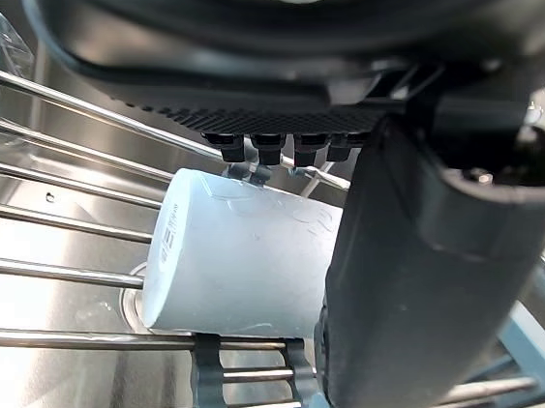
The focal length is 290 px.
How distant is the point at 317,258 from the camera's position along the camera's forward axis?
114mm

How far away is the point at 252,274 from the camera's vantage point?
0.349 ft

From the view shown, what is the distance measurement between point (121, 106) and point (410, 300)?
35.0 cm

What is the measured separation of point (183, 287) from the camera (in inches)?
3.96

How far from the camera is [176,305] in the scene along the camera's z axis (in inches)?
3.94

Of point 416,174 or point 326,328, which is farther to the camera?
point 326,328

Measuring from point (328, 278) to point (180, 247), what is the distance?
2.15 inches

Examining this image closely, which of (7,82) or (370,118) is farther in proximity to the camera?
(7,82)

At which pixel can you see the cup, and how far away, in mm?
[232,252], 106 mm

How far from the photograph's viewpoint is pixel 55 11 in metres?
0.04

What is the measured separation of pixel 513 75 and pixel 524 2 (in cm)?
1.1

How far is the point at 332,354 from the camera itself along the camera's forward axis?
0.07 metres

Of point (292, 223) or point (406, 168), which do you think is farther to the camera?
point (292, 223)

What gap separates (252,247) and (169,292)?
3.2 cm

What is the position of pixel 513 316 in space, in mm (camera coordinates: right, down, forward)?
(143, 67, 166)

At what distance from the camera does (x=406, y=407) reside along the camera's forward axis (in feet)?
0.22

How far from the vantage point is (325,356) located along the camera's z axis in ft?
0.24

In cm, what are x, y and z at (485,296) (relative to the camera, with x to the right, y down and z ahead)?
(3.5, 1.5, 4.7)
